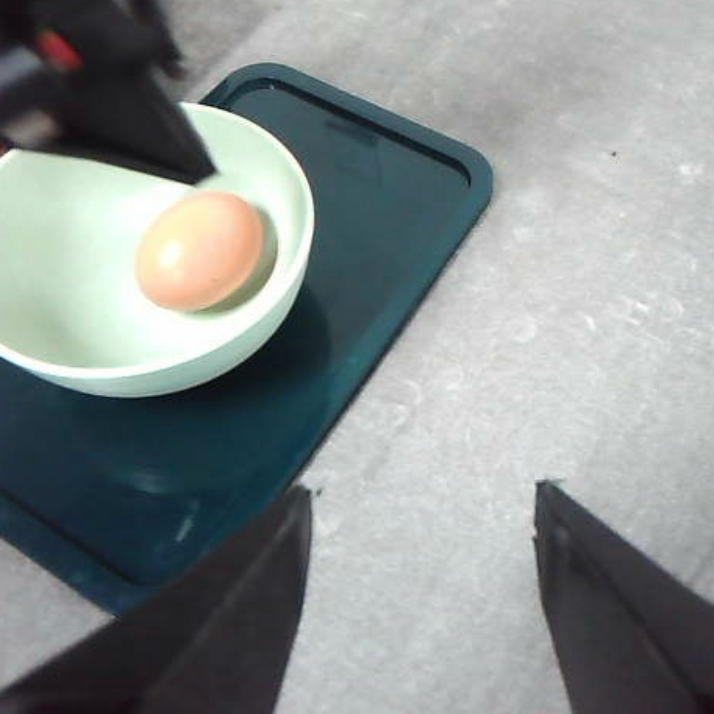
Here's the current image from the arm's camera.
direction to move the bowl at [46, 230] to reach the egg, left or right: right
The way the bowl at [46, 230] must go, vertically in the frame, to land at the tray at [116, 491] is down.
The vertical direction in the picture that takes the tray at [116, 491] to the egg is up.
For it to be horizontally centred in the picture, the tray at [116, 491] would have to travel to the right.
